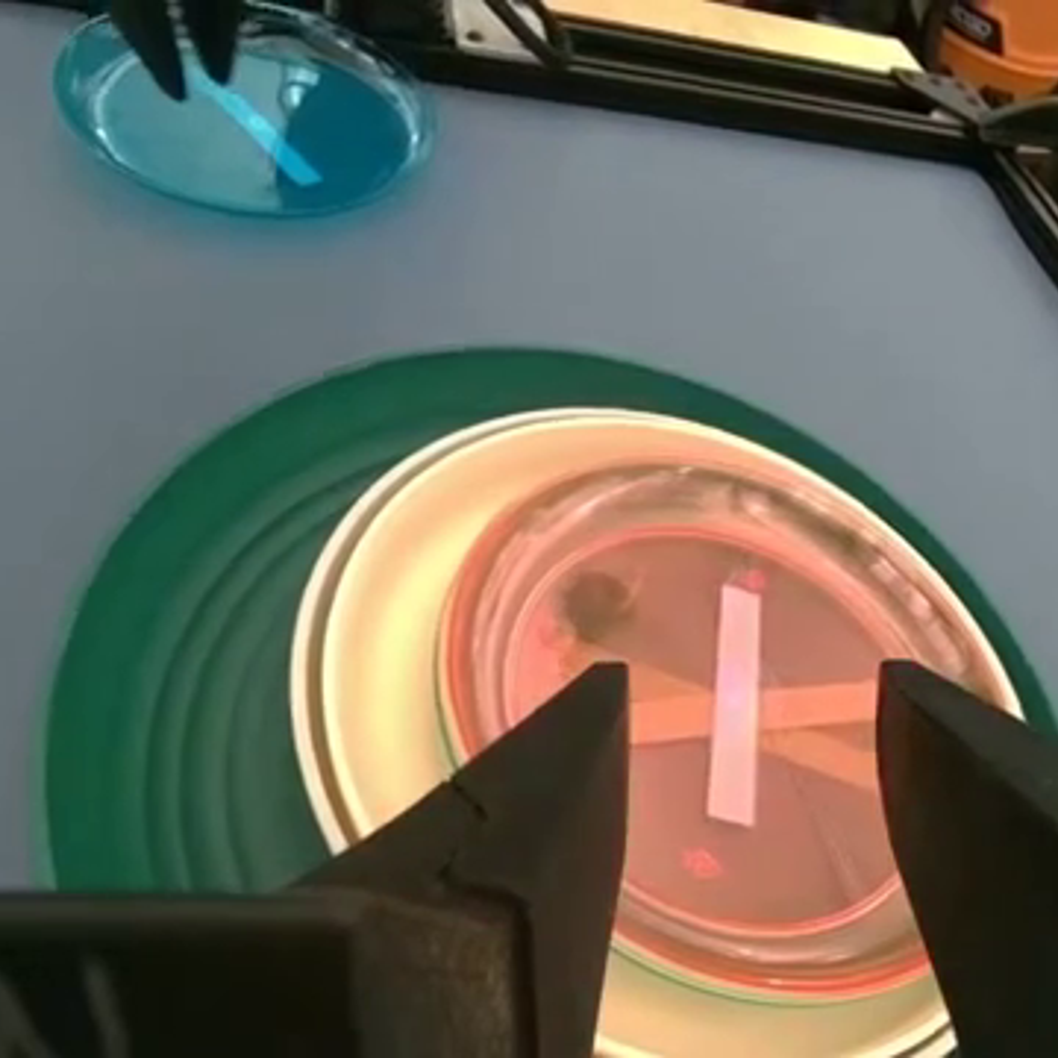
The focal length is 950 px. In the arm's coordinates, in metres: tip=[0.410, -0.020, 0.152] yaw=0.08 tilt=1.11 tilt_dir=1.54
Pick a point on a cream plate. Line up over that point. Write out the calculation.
Cream plate: pixel (374, 636)
Where the gripper would land: (549, 1053)
Gap right in the image: about -0.054 m
Gap up in the image: about 0.072 m
Image right, in the arm's axes = (cos(yaw), sin(yaw)) = (cos(0.08), sin(0.08)) = (0.997, 0.080)
Image up, in the arm's axes = (-sin(yaw), cos(yaw)) = (-0.080, 0.997)
Move = gap right * image right + gap up * image up = -0.054 * (0.997, 0.080) + 0.072 * (-0.080, 0.997) = (-0.060, 0.067) m
Goal = tip + move = (0.410, -0.020) + (-0.060, 0.067) = (0.350, 0.047) m
Distance to move = sqrt((-0.060)^2 + 0.067^2) = 0.090 m
Lined up already (within 0.02 m)? 0.090 >= 0.02, so no
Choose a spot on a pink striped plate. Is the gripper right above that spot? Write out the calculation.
Pink striped plate: pixel (724, 692)
Where the gripper would land: (549, 1053)
Gap right in the image: about 0.035 m
Gap up in the image: about 0.081 m
Image right, in the arm's axes = (cos(yaw), sin(yaw)) = (cos(0.08), sin(0.08)) = (0.997, 0.080)
Image up, in the arm's axes = (-sin(yaw), cos(yaw)) = (-0.080, 0.997)
Move = gap right * image right + gap up * image up = 0.035 * (0.997, 0.080) + 0.081 * (-0.080, 0.997) = (0.028, 0.084) m
Goal = tip + move = (0.410, -0.020) + (0.028, 0.084) = (0.438, 0.064) m
Distance to move = sqrt(0.028^2 + 0.084^2) = 0.089 m
Lined up (within 0.02 m)? 0.089 >= 0.02, so no
